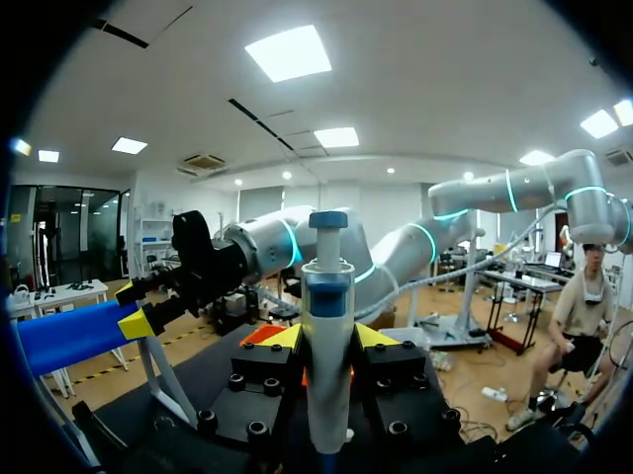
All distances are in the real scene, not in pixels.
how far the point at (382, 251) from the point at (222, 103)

248 centimeters

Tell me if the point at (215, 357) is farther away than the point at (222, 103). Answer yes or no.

no

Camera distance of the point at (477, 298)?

315 centimeters

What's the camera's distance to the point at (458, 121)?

195 centimeters

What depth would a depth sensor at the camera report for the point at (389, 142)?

299 centimeters

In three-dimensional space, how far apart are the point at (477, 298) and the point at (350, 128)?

368 centimeters

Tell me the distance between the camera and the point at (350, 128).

254 centimeters

